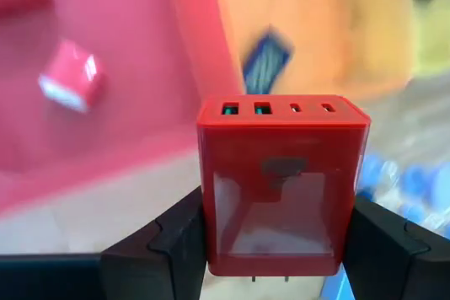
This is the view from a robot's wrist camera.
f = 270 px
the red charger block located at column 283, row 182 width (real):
4.4cm
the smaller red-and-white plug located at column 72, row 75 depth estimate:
19.5cm
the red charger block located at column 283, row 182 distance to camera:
7.7cm
